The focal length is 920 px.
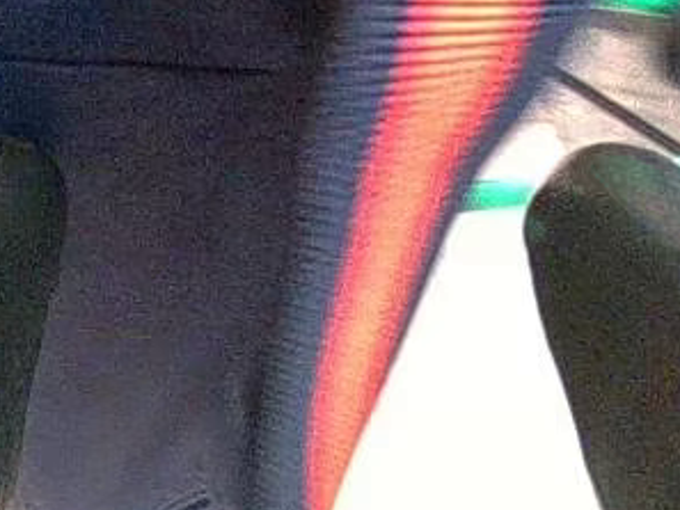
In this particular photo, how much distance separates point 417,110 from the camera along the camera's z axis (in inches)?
2.99

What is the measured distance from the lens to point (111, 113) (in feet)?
0.32

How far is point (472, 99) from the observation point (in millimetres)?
78

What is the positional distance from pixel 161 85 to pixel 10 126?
1.8 centimetres

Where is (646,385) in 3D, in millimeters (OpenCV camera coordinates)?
(25, 11, 81)

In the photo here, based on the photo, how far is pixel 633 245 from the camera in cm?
8.4

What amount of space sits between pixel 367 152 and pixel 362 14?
0.041 feet

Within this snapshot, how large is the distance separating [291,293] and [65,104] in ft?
0.11

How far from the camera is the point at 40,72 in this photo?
0.09 meters

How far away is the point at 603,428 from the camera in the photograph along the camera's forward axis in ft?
0.30

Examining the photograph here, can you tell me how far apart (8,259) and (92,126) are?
0.094 ft

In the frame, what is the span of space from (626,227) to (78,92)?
0.06 meters

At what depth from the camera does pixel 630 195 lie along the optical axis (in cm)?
8.7

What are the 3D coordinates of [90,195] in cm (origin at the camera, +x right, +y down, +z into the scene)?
(-3.0, -0.7, 10.7)

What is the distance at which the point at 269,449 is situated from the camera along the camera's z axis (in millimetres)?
86

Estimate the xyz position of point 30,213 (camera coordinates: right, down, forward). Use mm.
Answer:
(-30, -4, 85)

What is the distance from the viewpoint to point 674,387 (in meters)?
0.08
